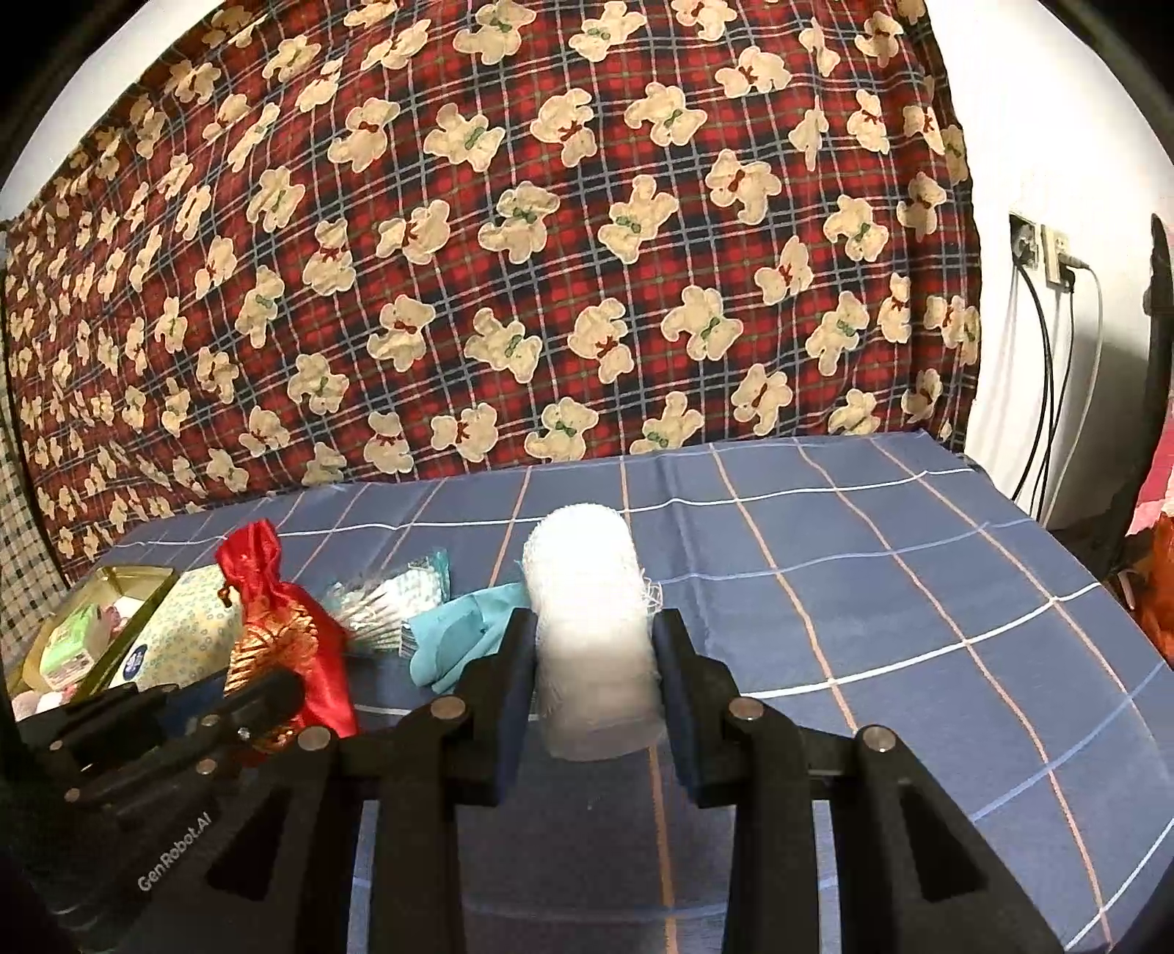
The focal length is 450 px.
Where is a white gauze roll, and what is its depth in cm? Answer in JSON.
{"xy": [585, 581], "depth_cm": 12.2}
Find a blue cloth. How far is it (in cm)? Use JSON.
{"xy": [462, 630], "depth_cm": 20.4}
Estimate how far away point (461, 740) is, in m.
0.071
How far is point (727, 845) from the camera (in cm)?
12.0
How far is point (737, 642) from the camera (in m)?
0.210
